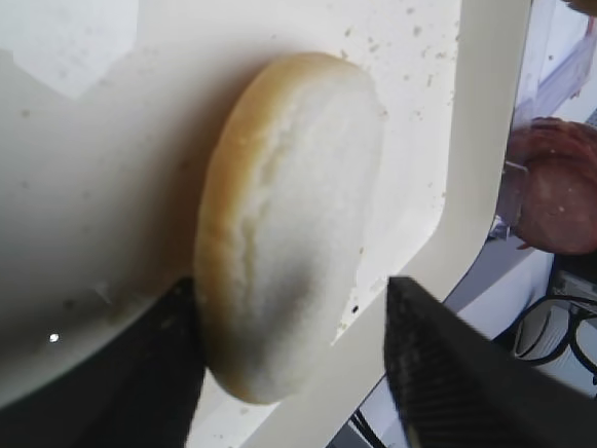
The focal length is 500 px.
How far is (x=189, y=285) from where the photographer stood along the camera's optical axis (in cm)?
11.3

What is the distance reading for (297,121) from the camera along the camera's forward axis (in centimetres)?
10.8

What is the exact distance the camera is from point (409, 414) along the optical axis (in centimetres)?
10.4

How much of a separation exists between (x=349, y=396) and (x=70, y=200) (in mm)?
159

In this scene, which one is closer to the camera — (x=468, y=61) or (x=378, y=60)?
(x=378, y=60)

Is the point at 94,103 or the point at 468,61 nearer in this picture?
the point at 94,103

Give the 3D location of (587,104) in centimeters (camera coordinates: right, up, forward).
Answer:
(24.1, 10.0, 42.1)

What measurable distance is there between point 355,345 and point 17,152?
178mm

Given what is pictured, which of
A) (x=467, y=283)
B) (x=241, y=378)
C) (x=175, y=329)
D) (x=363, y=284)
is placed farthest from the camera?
(x=467, y=283)

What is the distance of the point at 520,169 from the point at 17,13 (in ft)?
0.76

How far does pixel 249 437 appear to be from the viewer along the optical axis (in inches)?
8.30

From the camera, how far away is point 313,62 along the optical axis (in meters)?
0.11

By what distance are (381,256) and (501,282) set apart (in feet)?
0.79

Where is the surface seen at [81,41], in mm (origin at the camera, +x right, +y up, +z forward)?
(-41, 35, 94)

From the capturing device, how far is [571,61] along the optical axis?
0.33 m

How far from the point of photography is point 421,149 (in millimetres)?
222

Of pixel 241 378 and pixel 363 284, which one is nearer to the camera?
pixel 241 378

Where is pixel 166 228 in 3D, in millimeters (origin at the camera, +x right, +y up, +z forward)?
(-34, -1, 129)

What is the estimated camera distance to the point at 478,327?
482mm

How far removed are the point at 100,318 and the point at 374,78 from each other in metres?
0.11

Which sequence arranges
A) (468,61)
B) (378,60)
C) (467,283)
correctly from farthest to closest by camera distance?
(467,283) → (468,61) → (378,60)

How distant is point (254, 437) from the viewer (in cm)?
21.1

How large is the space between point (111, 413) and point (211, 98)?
7.9 centimetres
